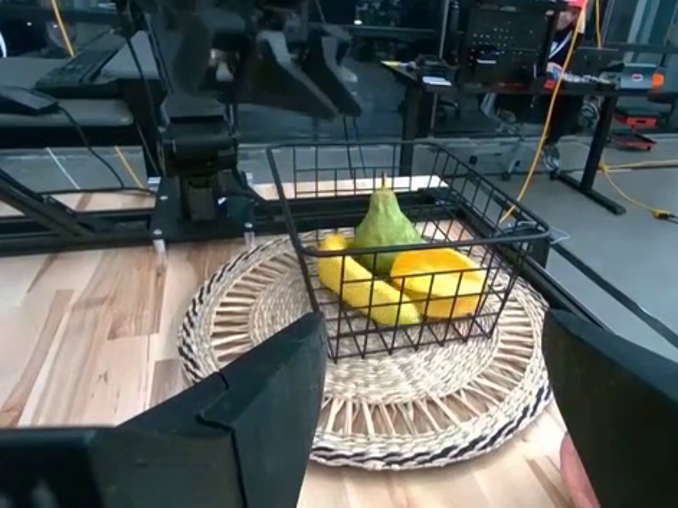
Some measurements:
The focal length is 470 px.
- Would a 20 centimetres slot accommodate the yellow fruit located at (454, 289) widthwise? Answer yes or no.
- yes
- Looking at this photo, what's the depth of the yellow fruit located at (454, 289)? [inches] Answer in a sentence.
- The z-distance from the camera to the yellow fruit located at (454, 289) is 17.8 inches.
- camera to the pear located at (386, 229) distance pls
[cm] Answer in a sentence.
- Seen from the camera, the pear located at (386, 229) lies at a depth of 51.3 centimetres.
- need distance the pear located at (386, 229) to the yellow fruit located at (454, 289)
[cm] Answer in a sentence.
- In the real scene, the pear located at (386, 229) and the yellow fruit located at (454, 289) are separated by 10.9 centimetres, point to point.
